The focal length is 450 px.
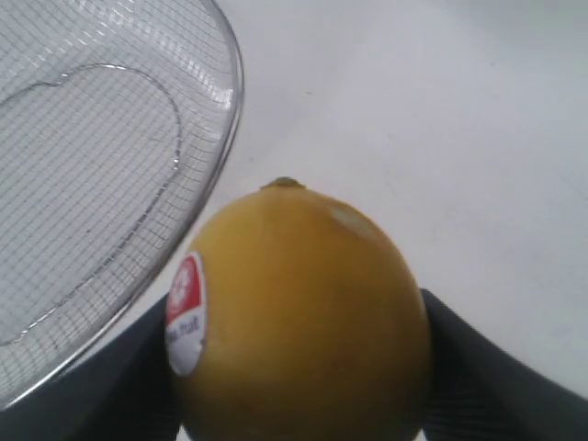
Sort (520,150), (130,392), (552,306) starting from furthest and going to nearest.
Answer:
(520,150) > (552,306) > (130,392)

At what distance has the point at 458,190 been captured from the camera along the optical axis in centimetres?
30.2

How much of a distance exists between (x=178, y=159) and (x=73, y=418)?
23.7 cm

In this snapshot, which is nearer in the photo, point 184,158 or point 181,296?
point 181,296

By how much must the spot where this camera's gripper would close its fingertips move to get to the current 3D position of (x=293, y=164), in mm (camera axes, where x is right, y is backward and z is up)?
(-1, -180, 55)

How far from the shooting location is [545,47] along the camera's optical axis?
356 millimetres

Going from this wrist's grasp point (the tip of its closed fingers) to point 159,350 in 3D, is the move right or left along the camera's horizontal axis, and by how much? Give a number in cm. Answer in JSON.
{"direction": "left", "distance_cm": 2.8}

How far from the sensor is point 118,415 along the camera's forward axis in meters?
0.069

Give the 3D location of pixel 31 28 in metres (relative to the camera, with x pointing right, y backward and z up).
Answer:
(-0.177, -0.310, 0.117)

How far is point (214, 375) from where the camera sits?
0.079m

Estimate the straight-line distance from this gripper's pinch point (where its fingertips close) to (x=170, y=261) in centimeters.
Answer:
17.4

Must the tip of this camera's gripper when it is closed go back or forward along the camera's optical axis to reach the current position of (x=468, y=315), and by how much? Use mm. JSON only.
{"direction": "forward", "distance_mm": 151}

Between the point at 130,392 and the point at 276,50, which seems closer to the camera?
the point at 130,392

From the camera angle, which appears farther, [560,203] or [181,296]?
[560,203]

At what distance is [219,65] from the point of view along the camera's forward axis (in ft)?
0.996

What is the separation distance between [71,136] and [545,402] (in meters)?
0.307

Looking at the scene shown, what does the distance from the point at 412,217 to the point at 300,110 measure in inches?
4.18

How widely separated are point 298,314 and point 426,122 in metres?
0.272

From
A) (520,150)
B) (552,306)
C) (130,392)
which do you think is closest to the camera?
(130,392)

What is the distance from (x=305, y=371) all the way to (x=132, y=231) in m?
0.218

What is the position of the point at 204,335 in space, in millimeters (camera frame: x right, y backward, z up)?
(-16, -82, -24)

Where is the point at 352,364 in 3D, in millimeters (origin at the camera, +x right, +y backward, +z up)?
(10, -79, -29)

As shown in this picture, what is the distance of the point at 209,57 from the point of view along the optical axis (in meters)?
0.304

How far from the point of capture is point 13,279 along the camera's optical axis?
10.60 inches

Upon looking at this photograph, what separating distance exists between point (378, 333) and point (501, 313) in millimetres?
222

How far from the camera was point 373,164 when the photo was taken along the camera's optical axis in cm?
30.7

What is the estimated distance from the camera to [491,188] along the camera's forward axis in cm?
30.3
